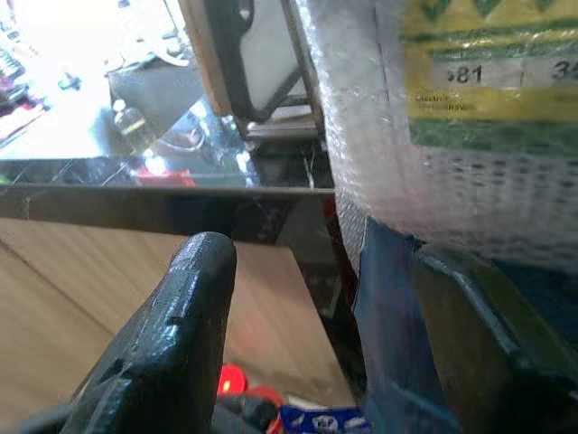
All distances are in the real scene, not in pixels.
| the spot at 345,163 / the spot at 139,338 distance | 16 centimeters |
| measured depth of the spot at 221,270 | 8 centimeters |
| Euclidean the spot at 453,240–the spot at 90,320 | 111 centimeters |
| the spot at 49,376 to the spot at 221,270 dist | 118 centimeters |
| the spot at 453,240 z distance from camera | 19 centimeters |
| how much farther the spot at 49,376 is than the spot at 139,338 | 92 centimeters |
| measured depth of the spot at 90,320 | 105 centimeters |
